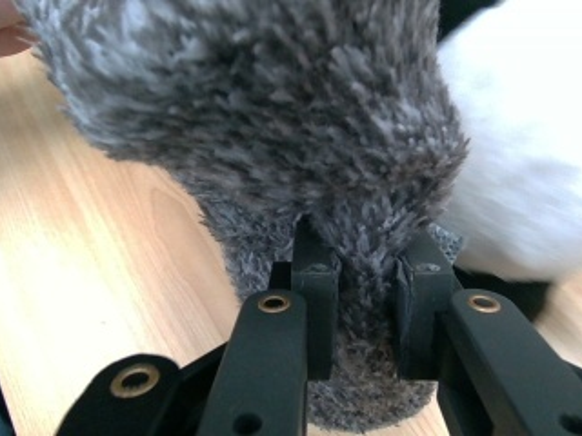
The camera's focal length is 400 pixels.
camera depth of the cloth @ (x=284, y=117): 7.0 cm.
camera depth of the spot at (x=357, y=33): 6.2 cm.
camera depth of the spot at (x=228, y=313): 22.3 cm.
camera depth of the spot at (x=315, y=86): 6.6 cm.
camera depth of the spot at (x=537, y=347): 5.7 cm.
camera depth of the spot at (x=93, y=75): 6.5 cm.
